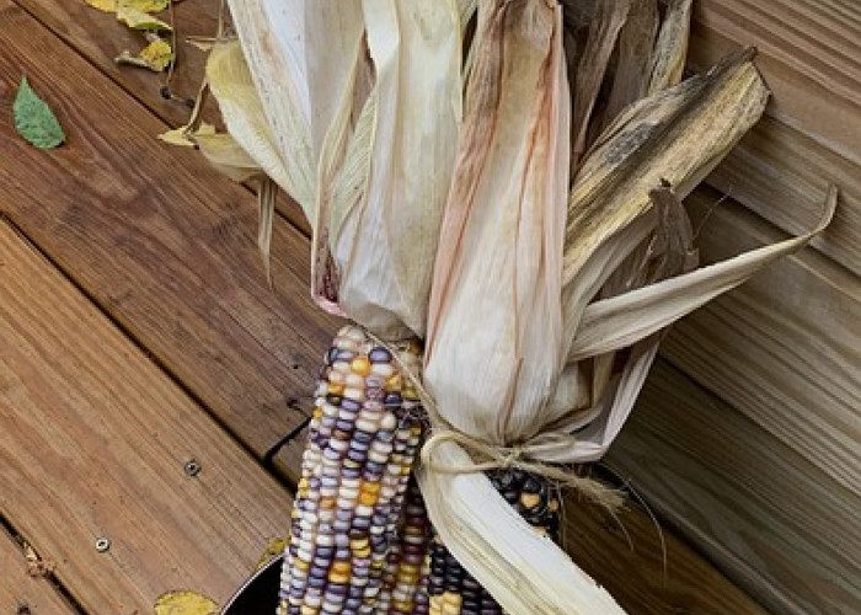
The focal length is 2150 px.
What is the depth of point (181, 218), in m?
1.207
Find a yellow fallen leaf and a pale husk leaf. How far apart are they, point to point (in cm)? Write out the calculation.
Yellow fallen leaf: pixel (149, 57), depth ≈ 129.1 cm
Pale husk leaf: pixel (646, 165), depth ≈ 86.2 cm
Difference in the image plane ≈ 27.2 cm
Depth difference = 129.1 − 86.2 = 42.9 cm
Total distance = √(difference in the image plane² + depth difference²) = √(27.2² + 42.9²) = 50.8 cm
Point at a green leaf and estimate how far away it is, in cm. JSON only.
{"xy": [36, 119], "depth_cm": 125.3}
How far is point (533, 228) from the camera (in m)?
0.858
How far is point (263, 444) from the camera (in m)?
1.105
